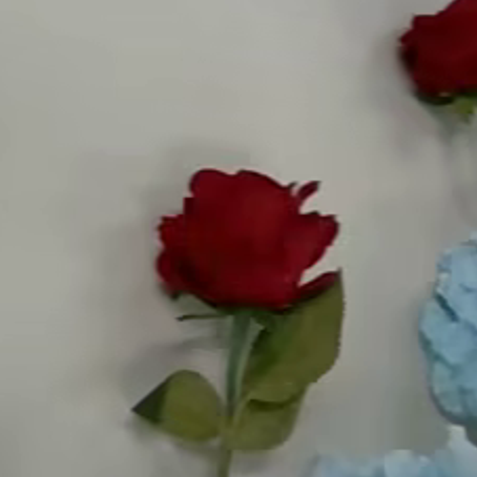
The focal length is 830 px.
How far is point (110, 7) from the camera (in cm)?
43.5
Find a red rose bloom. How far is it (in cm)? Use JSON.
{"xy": [244, 236], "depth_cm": 37.6}
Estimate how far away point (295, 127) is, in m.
0.487
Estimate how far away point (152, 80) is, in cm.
43.8
